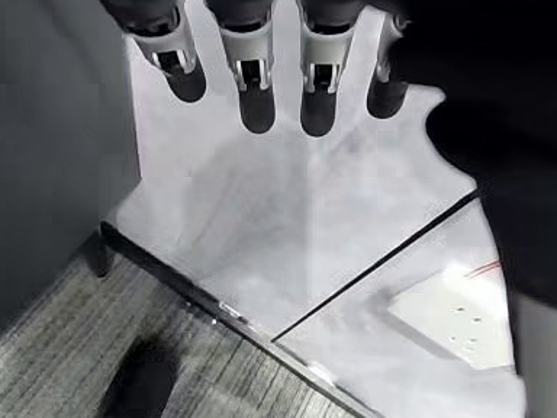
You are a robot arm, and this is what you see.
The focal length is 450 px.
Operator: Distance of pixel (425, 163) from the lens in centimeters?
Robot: approximately 26.0 centimeters
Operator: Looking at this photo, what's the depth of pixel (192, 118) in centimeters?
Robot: approximately 36.5 centimeters
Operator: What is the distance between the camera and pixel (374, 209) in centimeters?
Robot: approximately 32.5 centimeters
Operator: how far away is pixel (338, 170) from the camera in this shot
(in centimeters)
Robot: approximately 31.3 centimeters
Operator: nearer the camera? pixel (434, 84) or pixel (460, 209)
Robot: pixel (434, 84)
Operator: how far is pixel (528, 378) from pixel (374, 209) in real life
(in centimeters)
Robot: approximately 22.9 centimeters
